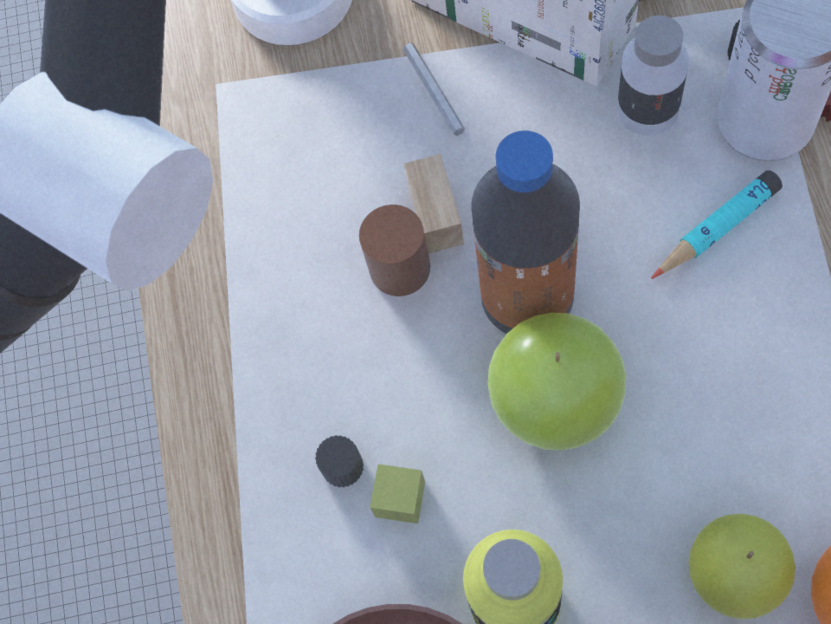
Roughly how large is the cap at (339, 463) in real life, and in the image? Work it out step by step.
True size ≈ 3.3 cm
Opposite edges: (327, 437), (350, 484)
Apparent size = √((350 − 327)² + (484 − 437)²) = 52 px
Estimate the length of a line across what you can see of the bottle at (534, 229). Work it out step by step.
True size ≈ 5.8 cm
Opposite edges: (475, 236), (578, 224)
Apparent size = √((578 − 475)² + (236 − 224)²) = 104 px
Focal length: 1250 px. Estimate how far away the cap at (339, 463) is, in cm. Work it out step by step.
Depth = focal length × true size / apparent size = 1250 × 3.3 / 52 = 79.3 cm
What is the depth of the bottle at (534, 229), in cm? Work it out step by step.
Depth = focal length × true size / apparent size = 1250 × 5.8 / 104 = 69.7 cm
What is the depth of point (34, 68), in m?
1.772
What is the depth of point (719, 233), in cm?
82.2
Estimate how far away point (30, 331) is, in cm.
162.0
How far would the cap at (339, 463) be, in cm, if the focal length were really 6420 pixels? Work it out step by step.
Depth = focal length × true size / apparent size = 6420 × 3.3 / 52 = 407.4 cm
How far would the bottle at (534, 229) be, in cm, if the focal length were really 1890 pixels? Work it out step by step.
Depth = focal length × true size / apparent size = 1890 × 5.8 / 104 = 105.4 cm
